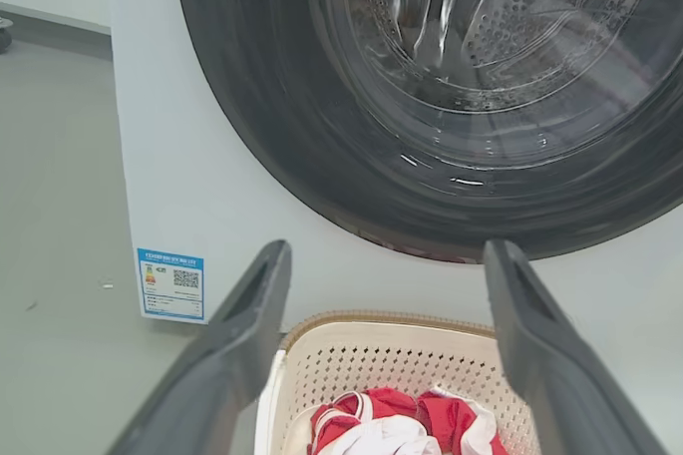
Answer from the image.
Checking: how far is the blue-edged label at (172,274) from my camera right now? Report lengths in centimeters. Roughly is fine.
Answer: Approx. 54 cm
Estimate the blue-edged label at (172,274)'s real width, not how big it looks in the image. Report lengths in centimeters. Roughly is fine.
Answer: Approx. 7 cm
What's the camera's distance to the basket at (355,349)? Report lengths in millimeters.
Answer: Approx. 539 mm
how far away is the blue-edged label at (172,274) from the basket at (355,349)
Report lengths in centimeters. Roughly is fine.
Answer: Approx. 22 cm
